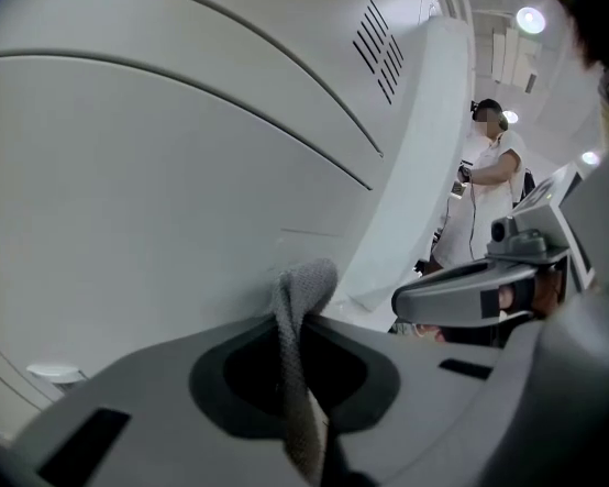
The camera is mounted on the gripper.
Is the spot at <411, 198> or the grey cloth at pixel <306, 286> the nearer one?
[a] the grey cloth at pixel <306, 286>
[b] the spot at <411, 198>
a
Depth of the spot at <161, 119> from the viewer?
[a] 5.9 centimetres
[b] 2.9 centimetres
b
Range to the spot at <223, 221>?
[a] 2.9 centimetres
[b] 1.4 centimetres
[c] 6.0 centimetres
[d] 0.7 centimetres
c
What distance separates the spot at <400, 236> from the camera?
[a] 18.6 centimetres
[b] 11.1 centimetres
a
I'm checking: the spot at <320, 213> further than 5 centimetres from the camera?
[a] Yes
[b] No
a
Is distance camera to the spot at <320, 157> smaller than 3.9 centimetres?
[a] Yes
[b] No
b
